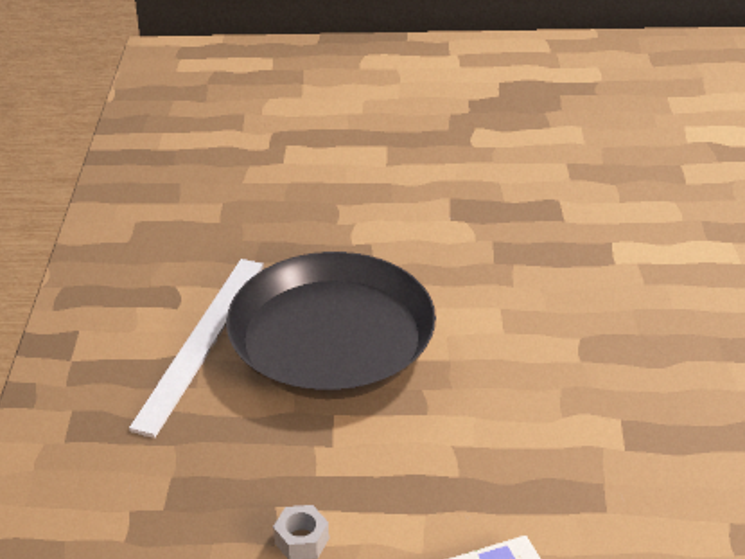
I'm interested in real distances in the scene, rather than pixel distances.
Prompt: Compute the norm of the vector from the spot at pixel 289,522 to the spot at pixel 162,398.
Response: around 13cm

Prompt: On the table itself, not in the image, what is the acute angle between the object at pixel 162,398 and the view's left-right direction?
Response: around 72°

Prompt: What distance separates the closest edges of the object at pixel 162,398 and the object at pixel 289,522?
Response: around 10cm

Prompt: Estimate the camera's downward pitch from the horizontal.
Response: around 39°

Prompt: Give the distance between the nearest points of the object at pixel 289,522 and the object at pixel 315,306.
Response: around 8cm

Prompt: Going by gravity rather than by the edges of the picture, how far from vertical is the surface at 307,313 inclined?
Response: around 90°

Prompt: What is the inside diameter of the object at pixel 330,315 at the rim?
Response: around 13cm

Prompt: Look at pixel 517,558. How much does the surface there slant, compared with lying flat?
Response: around 0°

